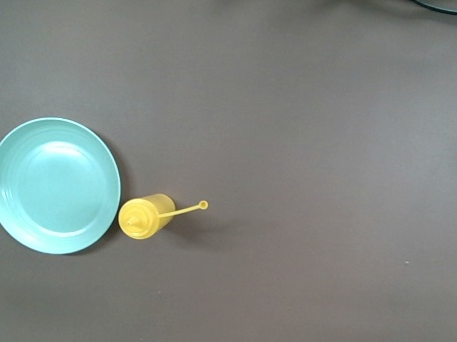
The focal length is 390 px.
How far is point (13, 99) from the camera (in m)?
0.580
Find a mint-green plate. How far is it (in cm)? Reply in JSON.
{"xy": [53, 177], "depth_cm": 58.6}
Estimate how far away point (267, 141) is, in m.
0.574
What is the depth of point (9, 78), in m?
0.577
